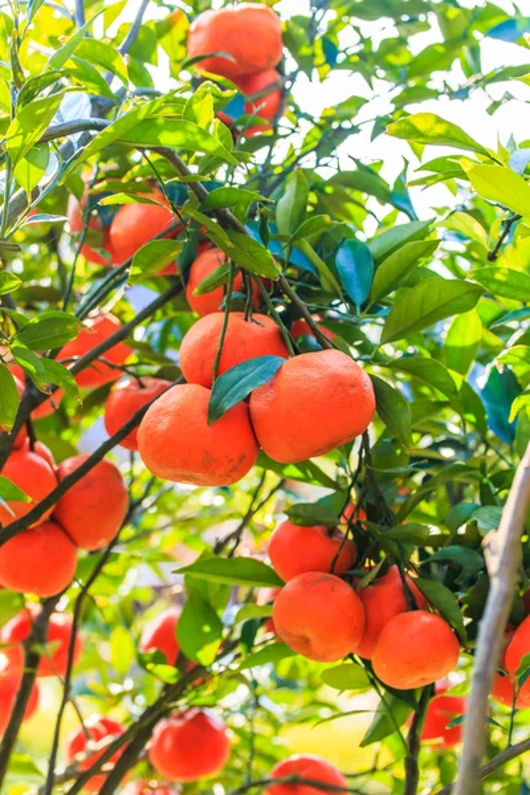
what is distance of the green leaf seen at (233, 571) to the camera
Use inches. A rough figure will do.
35 inches
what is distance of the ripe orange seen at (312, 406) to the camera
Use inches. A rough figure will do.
29 inches
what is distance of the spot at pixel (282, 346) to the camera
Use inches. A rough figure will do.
32 inches
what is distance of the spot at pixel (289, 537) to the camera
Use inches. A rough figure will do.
34 inches
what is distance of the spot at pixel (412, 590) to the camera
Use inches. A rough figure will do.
33 inches
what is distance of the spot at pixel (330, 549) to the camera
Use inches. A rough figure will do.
34 inches
